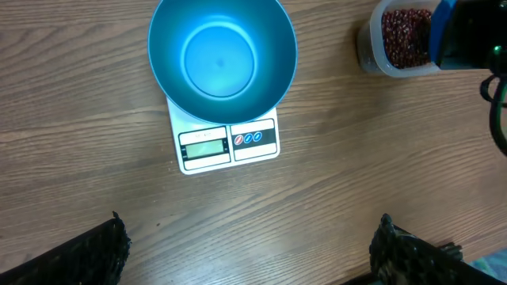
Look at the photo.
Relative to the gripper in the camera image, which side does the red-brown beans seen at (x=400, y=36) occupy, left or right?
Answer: right
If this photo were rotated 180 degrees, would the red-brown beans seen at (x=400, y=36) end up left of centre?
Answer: yes
